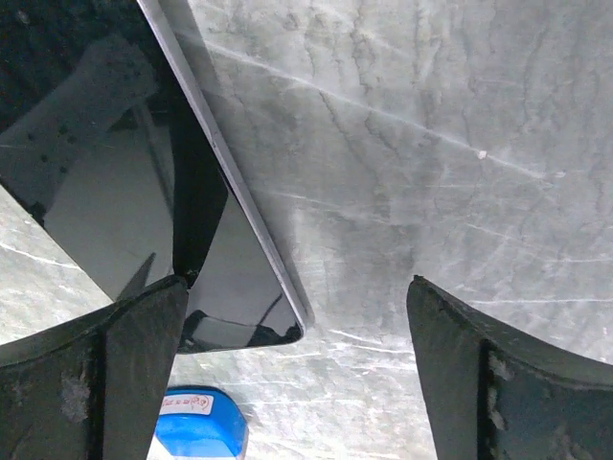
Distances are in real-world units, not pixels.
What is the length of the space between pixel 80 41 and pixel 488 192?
0.117 meters

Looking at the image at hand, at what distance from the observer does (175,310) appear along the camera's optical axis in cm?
14.0

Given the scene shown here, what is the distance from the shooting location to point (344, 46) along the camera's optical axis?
101 mm

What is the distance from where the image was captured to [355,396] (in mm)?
219

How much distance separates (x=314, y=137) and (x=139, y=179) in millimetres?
53

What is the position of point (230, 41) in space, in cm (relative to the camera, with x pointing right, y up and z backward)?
(-1.9, 4.6, -10.2)

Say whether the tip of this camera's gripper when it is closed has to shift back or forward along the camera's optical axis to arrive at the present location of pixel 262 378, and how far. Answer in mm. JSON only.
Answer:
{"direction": "forward", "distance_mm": 63}

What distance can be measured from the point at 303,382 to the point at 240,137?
142 millimetres

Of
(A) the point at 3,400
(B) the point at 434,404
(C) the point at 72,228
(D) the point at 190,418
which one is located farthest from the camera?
(D) the point at 190,418

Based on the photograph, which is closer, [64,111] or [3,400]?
[3,400]

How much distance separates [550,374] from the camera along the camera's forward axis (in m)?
0.063

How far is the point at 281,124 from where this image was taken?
116mm

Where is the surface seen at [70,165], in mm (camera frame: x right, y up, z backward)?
(-68, 19, -120)

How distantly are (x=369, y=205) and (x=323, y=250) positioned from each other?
2.6cm

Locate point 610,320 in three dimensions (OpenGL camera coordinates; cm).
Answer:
(12.4, -3.7, -16.5)

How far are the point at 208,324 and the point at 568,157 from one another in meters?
0.141

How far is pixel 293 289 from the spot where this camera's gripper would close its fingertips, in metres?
0.014

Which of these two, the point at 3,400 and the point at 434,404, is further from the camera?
the point at 434,404

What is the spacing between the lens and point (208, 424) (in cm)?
21.0

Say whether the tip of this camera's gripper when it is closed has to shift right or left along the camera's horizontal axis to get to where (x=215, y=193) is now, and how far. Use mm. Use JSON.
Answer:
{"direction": "left", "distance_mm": 23}

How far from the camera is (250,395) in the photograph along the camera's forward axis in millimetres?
225

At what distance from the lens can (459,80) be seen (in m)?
0.104

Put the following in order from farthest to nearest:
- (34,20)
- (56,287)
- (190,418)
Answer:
(190,418) > (56,287) > (34,20)

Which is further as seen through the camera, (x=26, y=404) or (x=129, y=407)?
(x=129, y=407)

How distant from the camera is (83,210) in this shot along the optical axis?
0.431ft

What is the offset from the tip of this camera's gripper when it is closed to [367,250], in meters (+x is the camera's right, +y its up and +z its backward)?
(0.026, 0.011, 0.002)

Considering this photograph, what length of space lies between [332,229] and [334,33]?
2.48 inches
